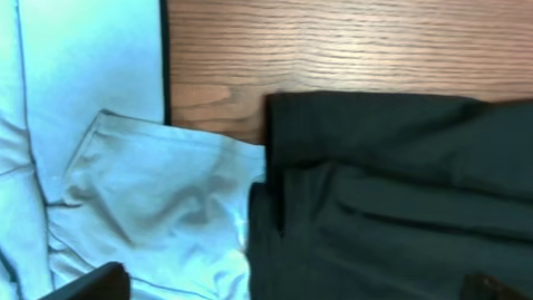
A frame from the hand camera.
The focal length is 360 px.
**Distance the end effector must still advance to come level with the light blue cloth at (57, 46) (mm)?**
I'd say 166 mm.

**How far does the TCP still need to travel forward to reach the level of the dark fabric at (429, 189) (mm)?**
Looks like 182 mm.

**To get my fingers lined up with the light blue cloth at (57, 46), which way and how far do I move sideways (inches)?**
Probably 6.0 in to the left.

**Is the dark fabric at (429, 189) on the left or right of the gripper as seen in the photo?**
My answer: right.

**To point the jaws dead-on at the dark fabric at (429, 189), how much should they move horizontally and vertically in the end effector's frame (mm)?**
The gripper should go 109 mm to the right and 82 mm down.

